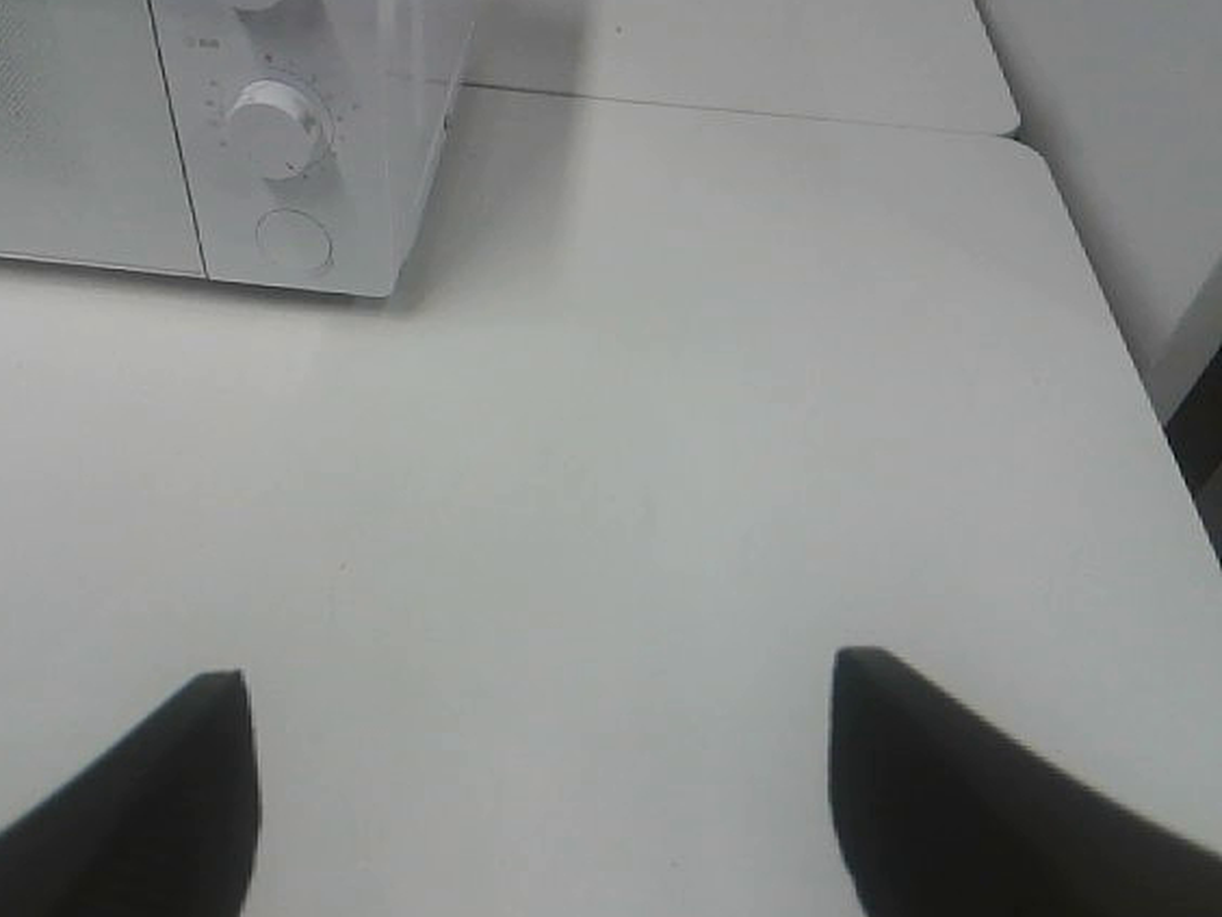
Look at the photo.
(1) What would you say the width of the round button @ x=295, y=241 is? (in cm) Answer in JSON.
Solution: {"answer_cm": 3.5}
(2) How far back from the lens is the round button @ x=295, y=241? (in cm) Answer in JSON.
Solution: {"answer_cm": 51.4}
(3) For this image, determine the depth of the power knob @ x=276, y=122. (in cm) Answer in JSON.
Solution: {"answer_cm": 44.8}
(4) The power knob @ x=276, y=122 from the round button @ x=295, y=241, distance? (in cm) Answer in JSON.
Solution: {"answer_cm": 7.6}
